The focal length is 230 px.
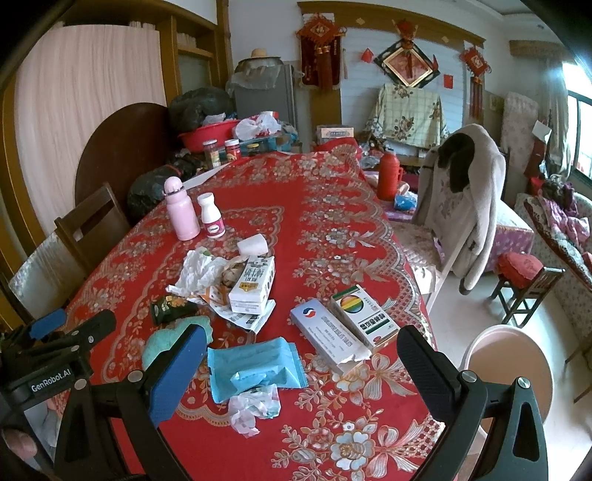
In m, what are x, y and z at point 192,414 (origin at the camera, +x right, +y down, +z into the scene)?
(-0.133, 0.193, 0.222)

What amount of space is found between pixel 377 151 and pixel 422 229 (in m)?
1.714

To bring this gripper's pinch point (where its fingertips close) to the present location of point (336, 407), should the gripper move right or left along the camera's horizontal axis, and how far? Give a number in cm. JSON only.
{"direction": "right", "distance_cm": 4.5}

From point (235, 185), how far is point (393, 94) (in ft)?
7.867

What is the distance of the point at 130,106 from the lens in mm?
899

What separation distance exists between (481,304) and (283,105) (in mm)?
2206

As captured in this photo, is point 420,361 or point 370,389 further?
point 370,389

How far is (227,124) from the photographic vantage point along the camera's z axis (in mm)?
1225

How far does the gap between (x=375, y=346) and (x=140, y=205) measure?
3.611 feet

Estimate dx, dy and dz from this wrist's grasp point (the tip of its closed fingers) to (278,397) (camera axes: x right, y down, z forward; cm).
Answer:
(-2.3, 11.9, 10.4)

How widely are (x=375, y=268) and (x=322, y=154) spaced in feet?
2.014

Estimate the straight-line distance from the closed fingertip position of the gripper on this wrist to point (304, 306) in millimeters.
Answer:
205

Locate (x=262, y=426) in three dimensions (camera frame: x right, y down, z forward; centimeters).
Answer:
(-4.0, 18.9, 21.5)

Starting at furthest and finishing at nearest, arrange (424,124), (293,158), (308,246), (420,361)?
(424,124) > (293,158) > (308,246) > (420,361)

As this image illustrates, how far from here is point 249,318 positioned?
0.322 m

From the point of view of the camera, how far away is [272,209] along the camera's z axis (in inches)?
24.86

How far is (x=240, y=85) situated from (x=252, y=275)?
1970mm

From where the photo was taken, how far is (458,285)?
1.287 metres

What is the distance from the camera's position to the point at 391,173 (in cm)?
118.3

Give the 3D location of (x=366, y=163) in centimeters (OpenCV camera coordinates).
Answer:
(74.0, -107.0, 221.6)

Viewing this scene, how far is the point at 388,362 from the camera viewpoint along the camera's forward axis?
26.6cm

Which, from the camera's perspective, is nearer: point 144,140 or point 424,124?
point 144,140

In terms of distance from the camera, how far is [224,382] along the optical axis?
241 millimetres

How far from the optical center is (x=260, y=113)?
49.69 inches

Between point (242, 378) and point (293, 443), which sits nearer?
point (293, 443)

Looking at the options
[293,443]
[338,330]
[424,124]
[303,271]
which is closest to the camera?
[293,443]

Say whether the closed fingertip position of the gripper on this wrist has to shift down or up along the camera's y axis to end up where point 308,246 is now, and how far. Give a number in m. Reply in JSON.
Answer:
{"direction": "up", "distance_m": 0.071}
